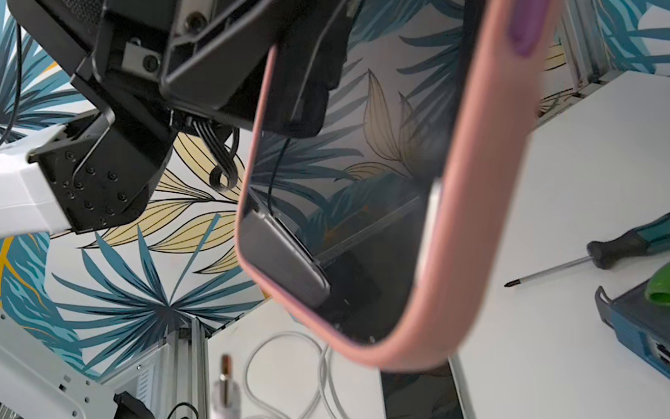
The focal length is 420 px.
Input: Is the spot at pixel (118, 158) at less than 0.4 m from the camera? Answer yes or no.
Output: Yes
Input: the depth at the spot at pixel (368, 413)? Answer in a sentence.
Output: The picture puts the spot at pixel (368, 413) at a depth of 0.465 m.
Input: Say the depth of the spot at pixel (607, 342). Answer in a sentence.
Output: From the look of it, the spot at pixel (607, 342) is 0.431 m from the camera.
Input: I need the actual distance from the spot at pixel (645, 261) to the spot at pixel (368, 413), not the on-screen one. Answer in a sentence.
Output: A string stretched from the spot at pixel (645, 261) to the spot at pixel (368, 413) would measure 0.283 m.
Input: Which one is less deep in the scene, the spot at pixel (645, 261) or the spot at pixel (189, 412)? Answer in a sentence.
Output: Between the spot at pixel (189, 412) and the spot at pixel (645, 261), the nearer to the camera turns out to be the spot at pixel (645, 261).
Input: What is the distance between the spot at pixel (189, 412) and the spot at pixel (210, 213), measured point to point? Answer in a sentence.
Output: The spot at pixel (189, 412) and the spot at pixel (210, 213) are 0.288 m apart.
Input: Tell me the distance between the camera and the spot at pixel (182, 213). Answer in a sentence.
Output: Looking through the camera, the spot at pixel (182, 213) is about 0.663 m away.
